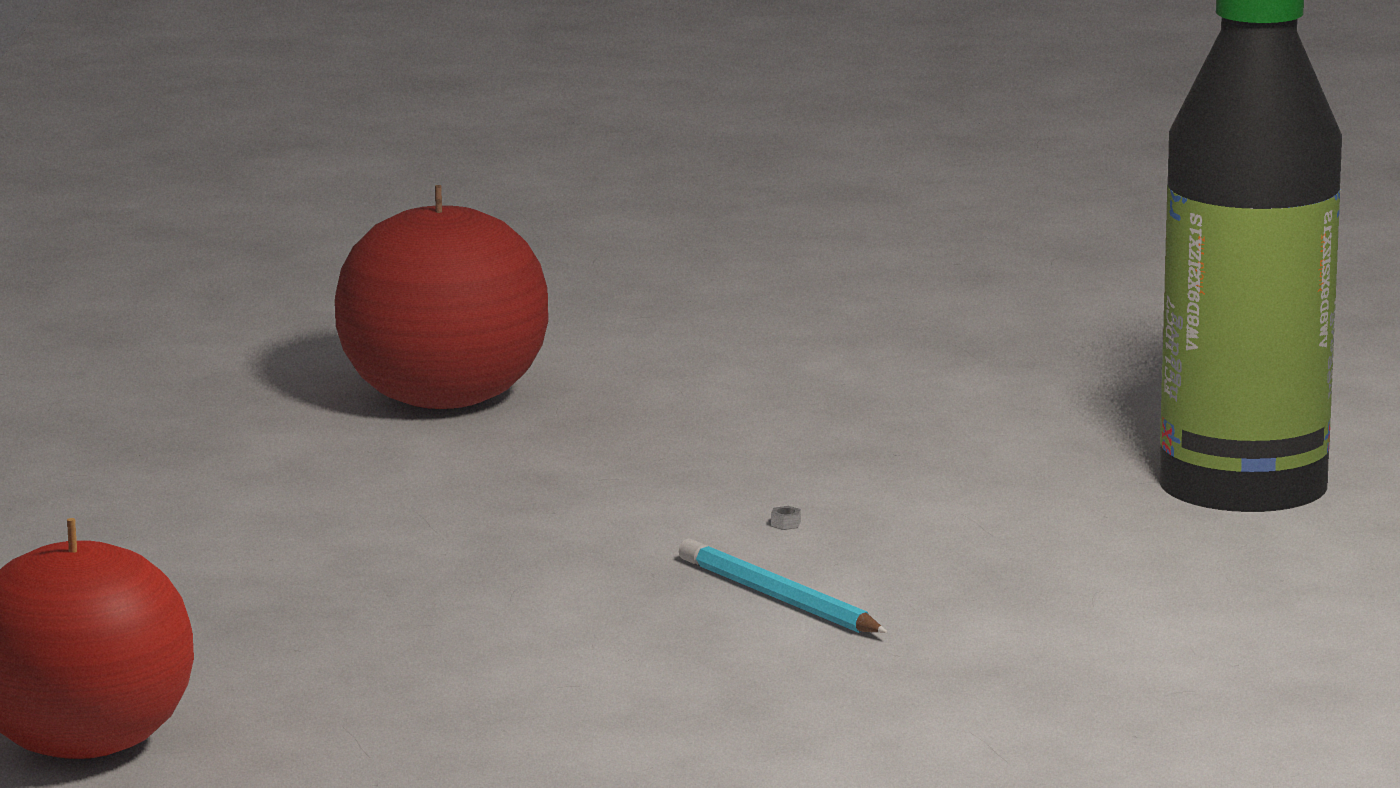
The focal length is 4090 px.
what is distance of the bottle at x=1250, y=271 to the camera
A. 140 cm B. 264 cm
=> A.
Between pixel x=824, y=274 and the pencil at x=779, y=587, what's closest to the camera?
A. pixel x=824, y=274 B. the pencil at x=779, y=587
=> B.
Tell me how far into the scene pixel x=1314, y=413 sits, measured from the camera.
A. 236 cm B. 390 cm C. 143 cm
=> C.
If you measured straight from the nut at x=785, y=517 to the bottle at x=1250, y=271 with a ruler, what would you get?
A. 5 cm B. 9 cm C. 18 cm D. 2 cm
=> C.
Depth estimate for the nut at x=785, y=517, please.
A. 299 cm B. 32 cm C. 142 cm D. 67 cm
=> C.
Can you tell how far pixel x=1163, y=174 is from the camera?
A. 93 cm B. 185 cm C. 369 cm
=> B.
